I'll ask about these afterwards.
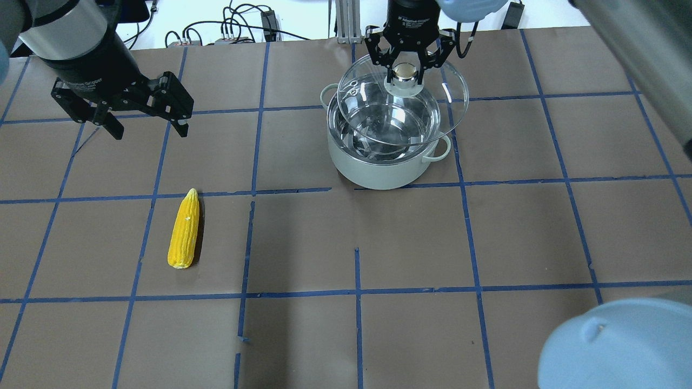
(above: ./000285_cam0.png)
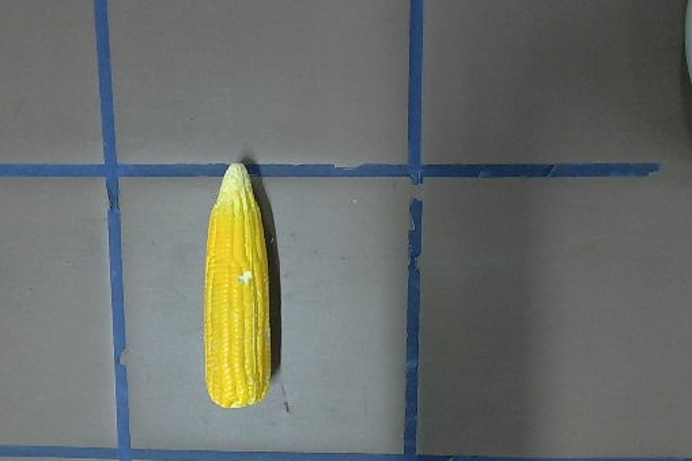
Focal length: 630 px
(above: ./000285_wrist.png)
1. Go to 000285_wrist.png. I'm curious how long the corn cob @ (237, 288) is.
187 millimetres
